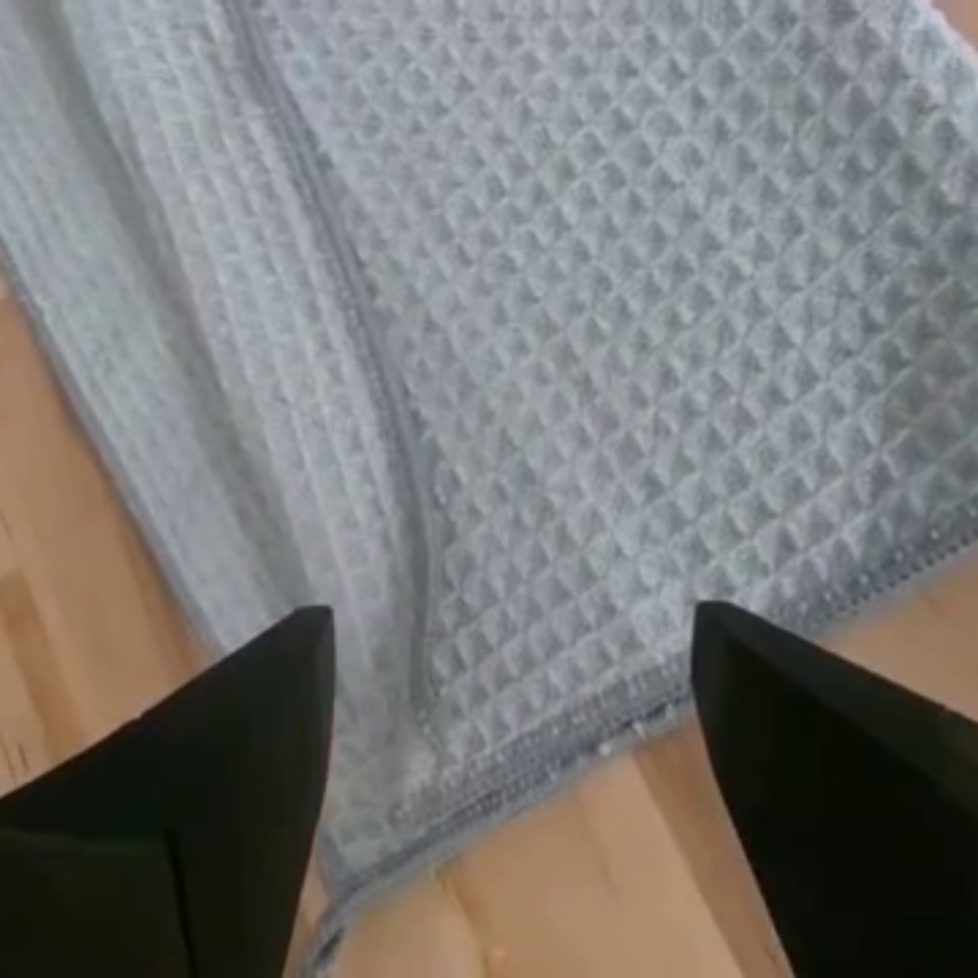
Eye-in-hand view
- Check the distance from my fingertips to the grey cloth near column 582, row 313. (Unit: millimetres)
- Around 90 mm
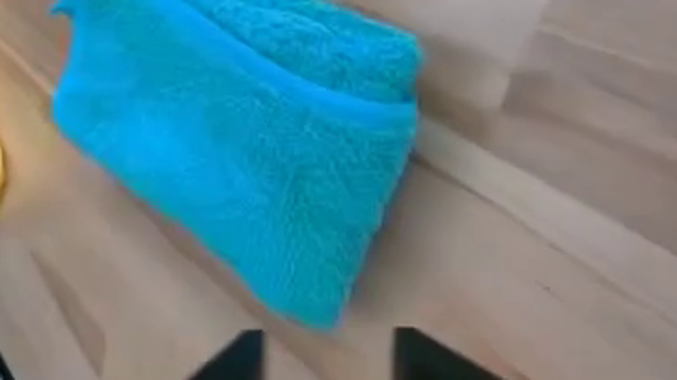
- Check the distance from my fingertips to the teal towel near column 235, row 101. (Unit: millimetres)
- Around 97 mm
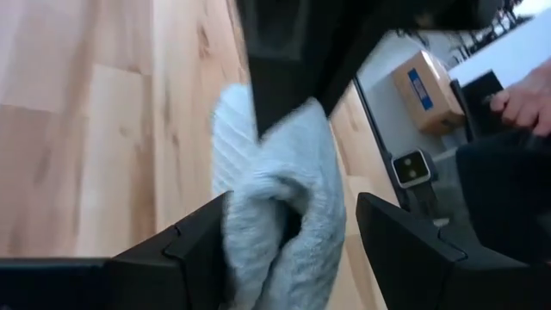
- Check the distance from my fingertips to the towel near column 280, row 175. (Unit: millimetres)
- Around 29 mm
